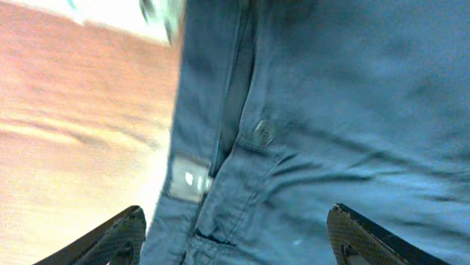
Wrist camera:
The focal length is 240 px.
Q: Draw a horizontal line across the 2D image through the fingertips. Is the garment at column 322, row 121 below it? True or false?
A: false
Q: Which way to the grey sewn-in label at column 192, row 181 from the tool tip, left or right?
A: left
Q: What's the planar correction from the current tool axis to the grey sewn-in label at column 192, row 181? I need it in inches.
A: left 1.5 in; down 2.4 in
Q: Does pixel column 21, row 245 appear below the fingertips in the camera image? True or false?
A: true
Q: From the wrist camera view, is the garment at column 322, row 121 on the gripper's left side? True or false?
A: false
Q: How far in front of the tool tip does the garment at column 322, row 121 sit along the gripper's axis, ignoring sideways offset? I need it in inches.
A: 4.5 in
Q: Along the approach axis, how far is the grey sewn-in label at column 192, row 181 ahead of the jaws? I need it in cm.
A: 10.2 cm
